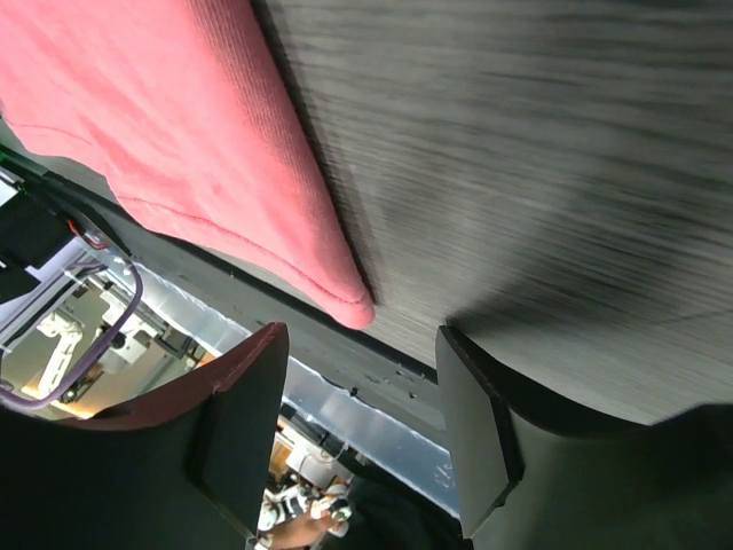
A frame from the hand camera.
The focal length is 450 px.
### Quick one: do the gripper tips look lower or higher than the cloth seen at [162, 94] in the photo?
In the photo, the gripper tips appear lower than the cloth seen at [162, 94].

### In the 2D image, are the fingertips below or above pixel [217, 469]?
The fingertips appear above pixel [217, 469] in the 2D image.

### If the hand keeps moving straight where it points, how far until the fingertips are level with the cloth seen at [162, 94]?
Looks like 3.4 centimetres.

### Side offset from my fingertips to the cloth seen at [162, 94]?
Approximately 5.4 centimetres left.

